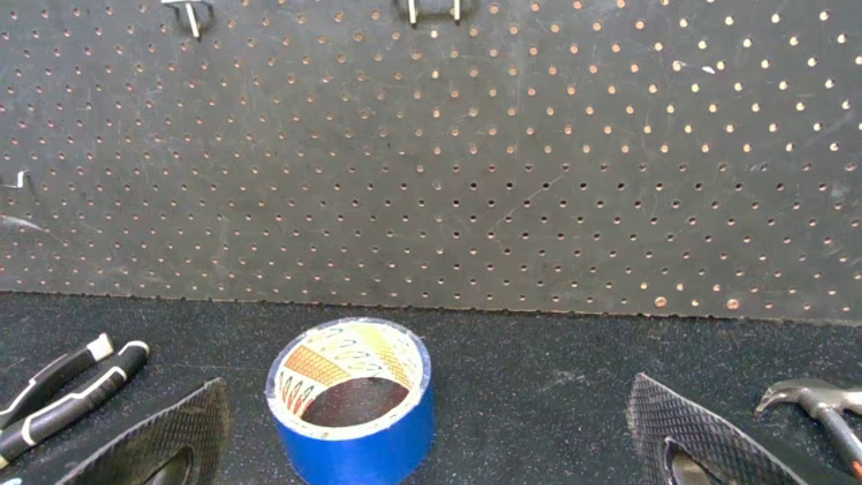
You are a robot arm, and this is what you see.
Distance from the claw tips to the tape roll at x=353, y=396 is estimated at 21.3 cm.
